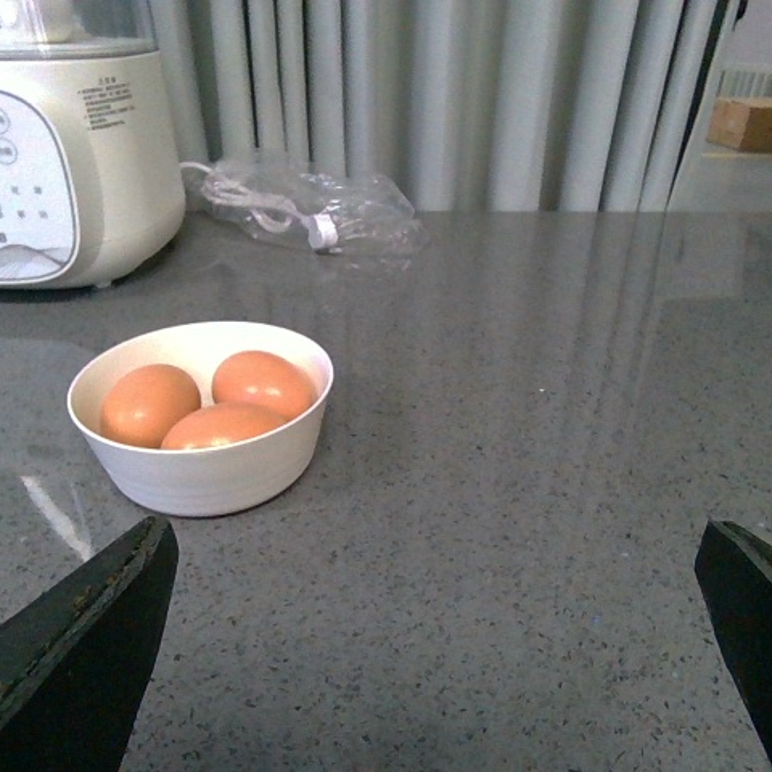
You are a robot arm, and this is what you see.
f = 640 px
**Question:** How far forward until the jaws are level with the egg located at (153,394)?
**Answer:** Roughly 173 millimetres.

**Question:** Looking at the image, is the white bowl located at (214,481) situated on the gripper's left or right?
**Answer:** Left.

**Question:** how far do I still have to push forward to be even with the white bowl
**Answer:** Roughly 128 millimetres.

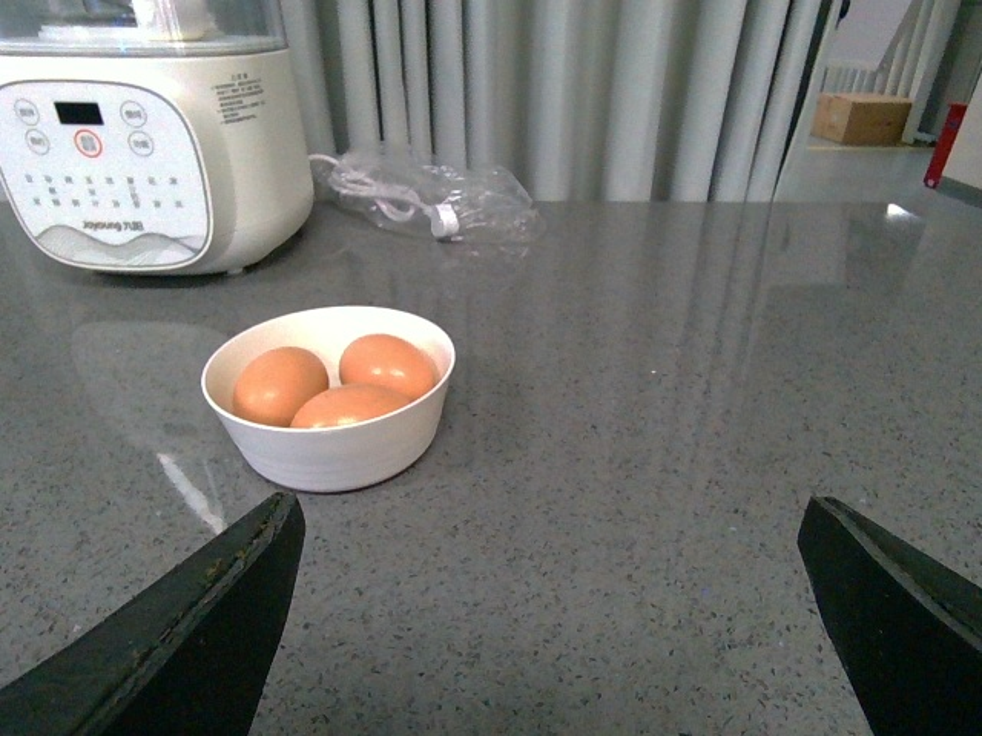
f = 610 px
**Question:** How far forward until the jaws are level with the white bowl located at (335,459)?
**Answer:** Roughly 128 millimetres.

**Question:** Looking at the image, is the egg located at (284,376) situated on the gripper's left or right?
**Answer:** Left.

**Question:** how far do I still have to push forward to be even with the egg located at (284,376)
**Answer:** Roughly 173 millimetres.

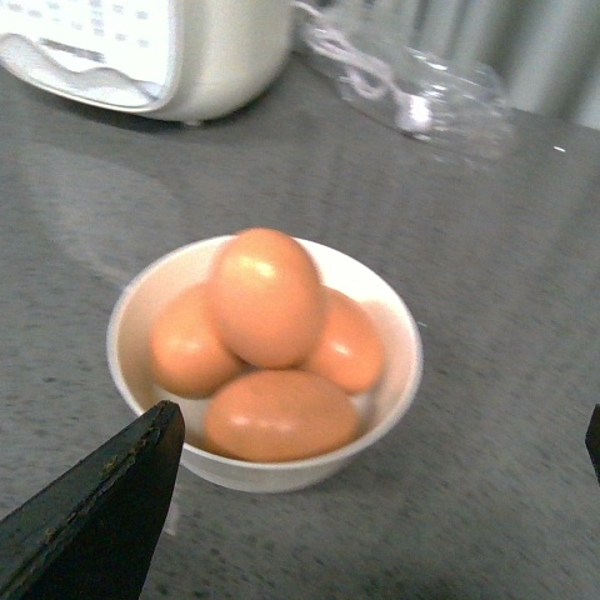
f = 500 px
**Question:** How far forward until the jaws are level with the egg located at (269,415)?
**Answer:** Roughly 51 millimetres.

**Question:** Looking at the image, is the egg located at (269,415) situated on the gripper's left or right?
**Answer:** Left.

**Question:** how far do I still have to push forward to be even with the bowl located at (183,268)
**Answer:** Roughly 116 millimetres.

